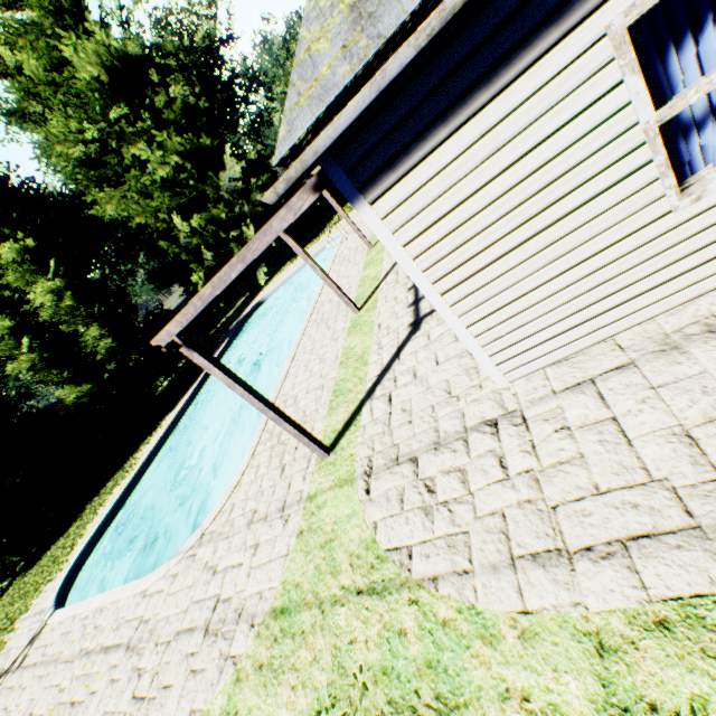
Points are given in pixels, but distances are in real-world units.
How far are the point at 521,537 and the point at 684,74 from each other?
13.1 feet

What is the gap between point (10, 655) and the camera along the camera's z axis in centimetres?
1048

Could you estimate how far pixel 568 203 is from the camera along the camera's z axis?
10.2ft

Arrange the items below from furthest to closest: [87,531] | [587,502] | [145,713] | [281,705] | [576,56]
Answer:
[87,531] → [145,713] → [281,705] → [587,502] → [576,56]

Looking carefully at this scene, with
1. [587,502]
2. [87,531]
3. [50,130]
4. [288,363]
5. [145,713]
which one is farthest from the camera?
[50,130]

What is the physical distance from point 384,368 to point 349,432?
1.41 m

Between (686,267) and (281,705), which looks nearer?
(686,267)

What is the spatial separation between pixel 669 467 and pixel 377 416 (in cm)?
374

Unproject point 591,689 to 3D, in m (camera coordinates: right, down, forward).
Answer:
(1.46, 2.08, 2.25)

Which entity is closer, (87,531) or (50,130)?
(87,531)

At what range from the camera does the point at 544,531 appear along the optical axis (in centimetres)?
303

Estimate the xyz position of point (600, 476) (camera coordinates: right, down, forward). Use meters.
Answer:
(2.04, 1.00, 3.02)

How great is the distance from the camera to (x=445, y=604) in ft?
10.4

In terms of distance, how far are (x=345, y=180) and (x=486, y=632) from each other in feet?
12.9

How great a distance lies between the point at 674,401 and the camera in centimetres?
302

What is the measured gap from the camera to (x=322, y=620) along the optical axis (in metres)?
3.95

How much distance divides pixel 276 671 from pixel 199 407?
1727 centimetres

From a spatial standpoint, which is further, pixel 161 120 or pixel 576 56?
pixel 161 120

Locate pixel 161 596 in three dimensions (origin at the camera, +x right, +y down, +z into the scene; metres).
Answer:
(-3.68, 4.48, 6.71)

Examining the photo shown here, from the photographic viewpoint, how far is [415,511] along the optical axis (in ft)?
13.3

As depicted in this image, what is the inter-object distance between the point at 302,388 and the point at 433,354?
4.02 meters

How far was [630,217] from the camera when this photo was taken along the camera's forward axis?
313cm

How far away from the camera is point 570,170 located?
2.96 meters
